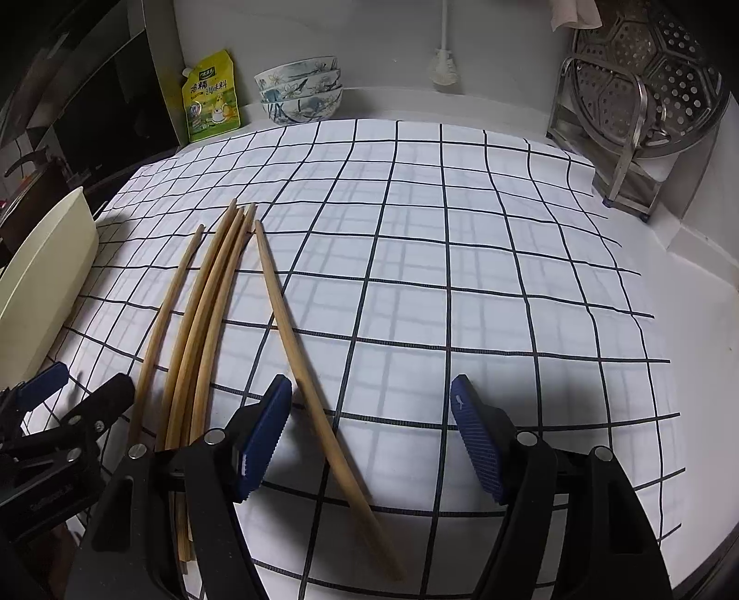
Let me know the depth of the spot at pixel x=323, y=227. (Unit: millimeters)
That's 192 mm.
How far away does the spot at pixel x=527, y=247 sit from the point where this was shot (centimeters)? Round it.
17 cm.
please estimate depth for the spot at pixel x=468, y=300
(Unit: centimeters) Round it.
Roughly 15 cm.
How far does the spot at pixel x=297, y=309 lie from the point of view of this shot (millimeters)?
Close to 152 mm.
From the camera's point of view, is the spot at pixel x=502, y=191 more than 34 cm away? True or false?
false
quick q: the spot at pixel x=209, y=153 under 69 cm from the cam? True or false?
true
